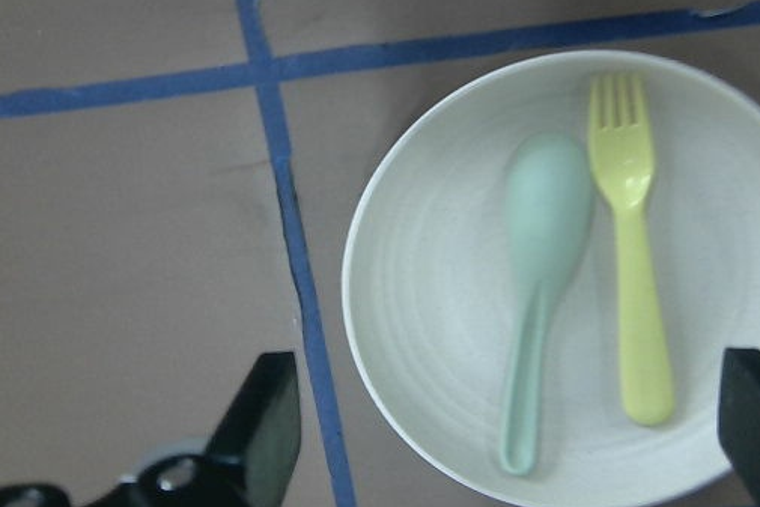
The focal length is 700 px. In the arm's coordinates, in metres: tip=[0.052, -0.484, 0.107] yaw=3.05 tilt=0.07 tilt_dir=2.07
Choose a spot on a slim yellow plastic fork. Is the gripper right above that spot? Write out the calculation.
Slim yellow plastic fork: pixel (620, 142)
Spot straight below the gripper: (479, 199)
Gap right in the picture: about 0.056 m
Gap up in the picture: about 0.026 m
Picture right, in the arm's axes = (cos(yaw), sin(yaw)) = (cos(3.05), sin(3.05)) = (-0.996, 0.091)
Picture up, in the arm's axes = (-sin(yaw), cos(yaw)) = (-0.091, -0.996)
Move = gap right * picture right + gap up * picture up = 0.056 * (-0.996, 0.091) + 0.026 * (-0.091, -0.996) = (-0.058, -0.021) m
New position = tip + move = (0.052, -0.484) + (-0.058, -0.021) = (-0.006, -0.505) m
Distance to move = sqrt((-0.058)^2 + (-0.021)^2) = 0.062 m
Lined up (within 0.02 m)? 0.062 >= 0.02, so no
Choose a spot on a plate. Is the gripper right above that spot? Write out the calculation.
Plate: pixel (741, 221)
Spot straight below the gripper: (479, 199)
Gap right in the picture: about 0.113 m
Gap up in the picture: about -0.013 m
Picture right, in the arm's axes = (cos(yaw), sin(yaw)) = (cos(3.05), sin(3.05)) = (-0.996, 0.091)
Picture up, in the arm's axes = (-sin(yaw), cos(yaw)) = (-0.091, -0.996)
Move = gap right * picture right + gap up * picture up = 0.113 * (-0.996, 0.091) + (-0.013) * (-0.091, -0.996) = (-0.111, 0.023) m
New position = tip + move = (0.052, -0.484) + (-0.111, 0.023) = (-0.059, -0.461) m
Distance to move = sqrt((-0.111)^2 + 0.023^2) = 0.113 m
Lined up (within 0.02 m)? 0.113 >= 0.02, so no
